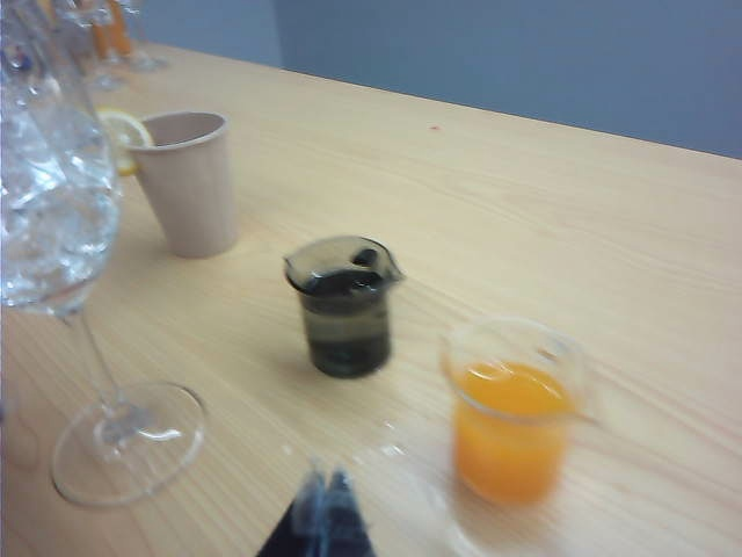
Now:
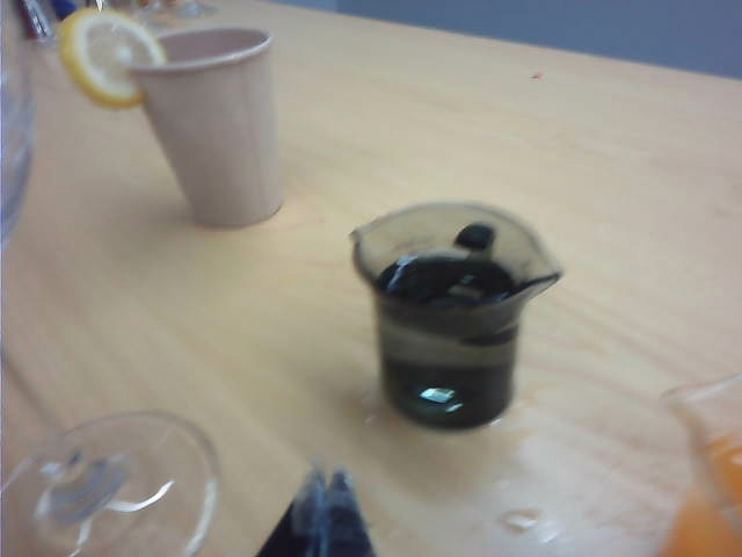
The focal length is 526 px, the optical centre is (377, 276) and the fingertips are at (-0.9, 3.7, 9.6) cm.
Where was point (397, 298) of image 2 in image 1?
[313, 297]
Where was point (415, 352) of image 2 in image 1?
[327, 331]
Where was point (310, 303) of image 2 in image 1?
[260, 307]
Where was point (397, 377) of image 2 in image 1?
[318, 349]
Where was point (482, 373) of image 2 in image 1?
[368, 340]
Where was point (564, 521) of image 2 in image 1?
[411, 421]
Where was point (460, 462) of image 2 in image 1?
[356, 395]
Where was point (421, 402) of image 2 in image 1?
[333, 363]
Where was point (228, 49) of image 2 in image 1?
[197, 132]
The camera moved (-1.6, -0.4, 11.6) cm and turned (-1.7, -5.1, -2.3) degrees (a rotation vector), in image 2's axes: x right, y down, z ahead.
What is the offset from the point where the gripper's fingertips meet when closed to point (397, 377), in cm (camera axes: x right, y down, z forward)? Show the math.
In image 1: (318, 349)
Lens distortion: small
Corrected for the turn = (318, 349) rotated by (1.7, 5.1, 2.3) degrees = (363, 331)
Disparity in y = 331 - 377 = -46 px
Pixels from centre = 331 - 276 = 55 px
Depth = (focal length * move down - pixels from centre * move ahead) / disparity = (526 * (-0.4) - 55 * 11.6) / (-46) = (-210.4 - 638) / (-46) = -848.4 / (-46) = 18.4 cm
Right of the camera = (x - centre x) * depth / focal length = (397 - 377) * 18.4 / 526 = 0.7 cm
Down from the camera = (y - centre y) * depth / focal length = (377 - 276) * 18.4 / 526 = 3.5 cm
From the fingertips = (right, down, depth) - fingertips = (0.7, 3.5, 18.4) - (-0.9, 3.7, 9.6) = (1.6, -0.2, 8.8) cm
Between the fingers? no
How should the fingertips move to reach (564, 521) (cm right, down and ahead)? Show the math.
In image 1: (411, 421)
Lens distortion: small
Corrected for the turn = (411, 421) rotated by (1.7, 5.1, 2.3) degrees = (452, 408)
Disparity in y = 408 - 521 = -113 px
Pixels from centre = 408 - 276 = 132 px
Depth = (focal length * move down - pixels from centre * move ahead) / disparity = (526 * (-0.4) - 132 * 11.6) / (-113) = (-210.4 - 1531.2) / (-113) = -1741.6 / (-113) = 15.4 cm
Right of the camera = (x - centre x) * depth / focal length = (564 - 377) * 15.4 / 526 = 5.5 cm
Down from the camera = (y - centre y) * depth / focal length = (521 - 276) * 15.4 / 526 = 7.2 cm
From the fingertips = (right, down, depth) - fingertips = (5.5, 7.2, 15.4) - (-0.9, 3.7, 9.6) = (6.4, 3.5, 5.8) cm
Between the fingers? no
